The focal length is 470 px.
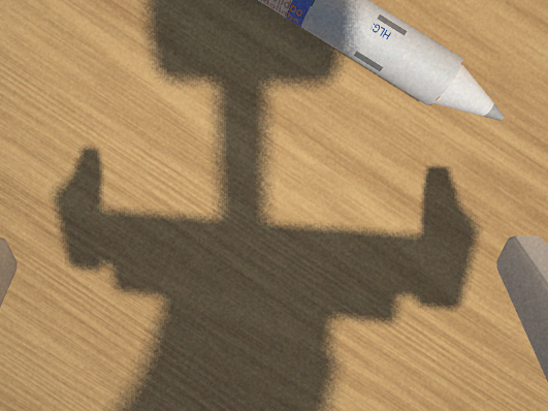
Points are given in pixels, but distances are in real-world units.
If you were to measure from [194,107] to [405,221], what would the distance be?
0.08 m

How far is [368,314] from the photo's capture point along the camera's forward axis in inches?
7.24

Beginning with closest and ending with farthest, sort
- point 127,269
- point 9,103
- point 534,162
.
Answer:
point 534,162, point 9,103, point 127,269

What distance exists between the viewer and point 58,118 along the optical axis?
0.580ft

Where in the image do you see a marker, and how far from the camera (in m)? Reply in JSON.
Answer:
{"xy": [356, 28], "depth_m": 0.129}

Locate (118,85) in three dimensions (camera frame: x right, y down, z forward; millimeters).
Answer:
(-56, -43, 166)

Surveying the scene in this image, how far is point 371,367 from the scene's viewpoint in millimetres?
194

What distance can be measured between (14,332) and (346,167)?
0.19 metres

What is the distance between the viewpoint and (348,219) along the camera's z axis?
0.556ft

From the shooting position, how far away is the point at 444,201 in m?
0.16

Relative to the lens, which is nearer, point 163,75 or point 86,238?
point 163,75

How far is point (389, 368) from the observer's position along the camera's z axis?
192 millimetres

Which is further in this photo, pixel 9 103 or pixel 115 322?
pixel 115 322

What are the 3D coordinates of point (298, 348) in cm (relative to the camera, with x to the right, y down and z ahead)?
(1.0, 6.0, 19.8)

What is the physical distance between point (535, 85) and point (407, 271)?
0.07 metres

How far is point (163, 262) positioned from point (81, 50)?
8.8 centimetres

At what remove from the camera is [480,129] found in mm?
148

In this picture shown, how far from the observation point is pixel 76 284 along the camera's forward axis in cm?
21.0
